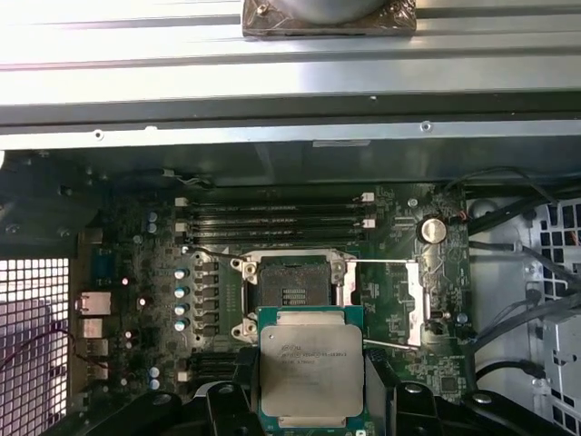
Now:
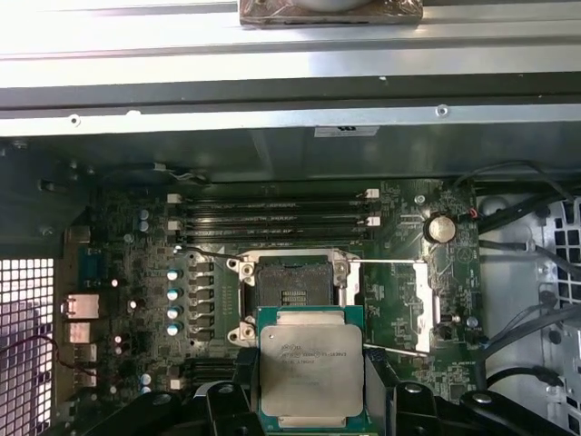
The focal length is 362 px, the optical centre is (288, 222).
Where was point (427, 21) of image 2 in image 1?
[420, 33]
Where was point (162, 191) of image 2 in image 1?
[169, 195]
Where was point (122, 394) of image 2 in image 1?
[131, 386]
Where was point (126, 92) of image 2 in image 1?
[144, 109]
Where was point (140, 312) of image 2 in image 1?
[148, 309]
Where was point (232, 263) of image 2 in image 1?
[236, 263]
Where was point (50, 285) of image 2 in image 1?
[65, 283]
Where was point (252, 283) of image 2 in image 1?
[255, 282]
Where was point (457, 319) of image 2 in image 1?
[448, 315]
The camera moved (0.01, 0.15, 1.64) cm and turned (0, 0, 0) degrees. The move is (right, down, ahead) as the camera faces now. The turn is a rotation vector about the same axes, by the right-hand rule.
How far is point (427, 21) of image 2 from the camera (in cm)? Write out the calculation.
In image 1: (420, 33)
Lens distortion: small
With the camera's turn undone = (420, 33) rotated by (0, 0, 0) degrees = (420, 33)
Shift in y = 33 − 21 = 12 px
Pixels from centre = 33 − 222 = -189 px
Depth = (focal length × move down − pixels from centre × move ahead) / shift = (362 × 0.15 − (-189) × 1.64) / 12 = (54.3 − (-309.96)) / 12 = 364.26 / 12 = 30.4 cm
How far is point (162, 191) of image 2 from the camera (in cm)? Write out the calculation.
In image 1: (169, 195)
Lens distortion: small
With the camera's turn undone = (169, 195) rotated by (0, 0, 0) degrees = (169, 195)
Shift in x = 169 − 162 = 7 px, too small to triangulate
Depth ≈ 28.4 cm
